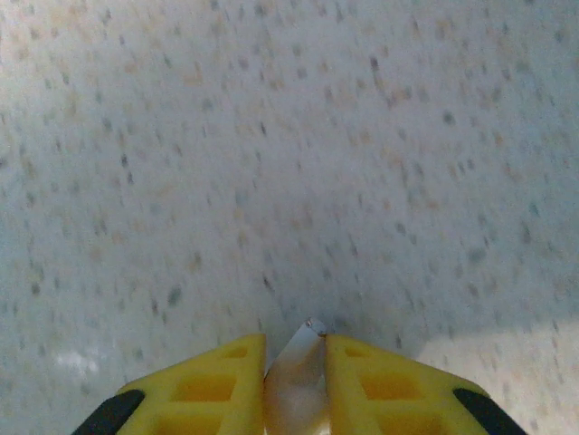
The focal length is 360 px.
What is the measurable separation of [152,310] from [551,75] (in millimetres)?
130

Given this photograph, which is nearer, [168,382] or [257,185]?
[168,382]

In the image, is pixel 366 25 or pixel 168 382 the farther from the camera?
pixel 366 25

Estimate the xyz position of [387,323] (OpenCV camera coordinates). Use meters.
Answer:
(0.027, 0.028, 0.099)

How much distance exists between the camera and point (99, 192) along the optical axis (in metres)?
0.102

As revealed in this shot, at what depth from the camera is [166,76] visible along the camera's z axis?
102 millimetres

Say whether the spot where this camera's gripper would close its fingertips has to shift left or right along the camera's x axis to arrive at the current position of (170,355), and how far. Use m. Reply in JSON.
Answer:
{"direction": "left", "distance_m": 0.036}

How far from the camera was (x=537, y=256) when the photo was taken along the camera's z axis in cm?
9.7

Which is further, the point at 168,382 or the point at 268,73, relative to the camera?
the point at 268,73

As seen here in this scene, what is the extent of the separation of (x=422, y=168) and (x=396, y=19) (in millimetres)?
43

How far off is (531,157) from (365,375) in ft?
0.250

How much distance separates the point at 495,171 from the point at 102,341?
12.1 centimetres

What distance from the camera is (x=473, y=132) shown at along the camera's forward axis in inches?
3.87

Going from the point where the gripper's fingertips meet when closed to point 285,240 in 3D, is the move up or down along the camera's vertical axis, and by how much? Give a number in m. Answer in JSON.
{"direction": "up", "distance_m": 0.029}

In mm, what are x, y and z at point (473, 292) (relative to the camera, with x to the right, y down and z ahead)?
(51, 20, 98)

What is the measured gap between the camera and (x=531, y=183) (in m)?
0.097

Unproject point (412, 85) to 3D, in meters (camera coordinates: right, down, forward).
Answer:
(0.034, -0.038, 0.099)

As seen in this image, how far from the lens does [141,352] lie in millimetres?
101

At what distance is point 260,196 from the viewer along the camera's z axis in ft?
0.329

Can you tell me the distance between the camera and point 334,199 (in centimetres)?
9.9

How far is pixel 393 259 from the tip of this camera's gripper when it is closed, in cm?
3.7

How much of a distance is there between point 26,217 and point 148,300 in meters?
0.044

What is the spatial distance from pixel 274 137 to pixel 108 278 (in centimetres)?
6.3

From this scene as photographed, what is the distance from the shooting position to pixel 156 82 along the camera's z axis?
102mm

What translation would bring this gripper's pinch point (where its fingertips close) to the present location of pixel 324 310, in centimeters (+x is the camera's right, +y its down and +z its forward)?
(0.8, -1.0, 0.6)
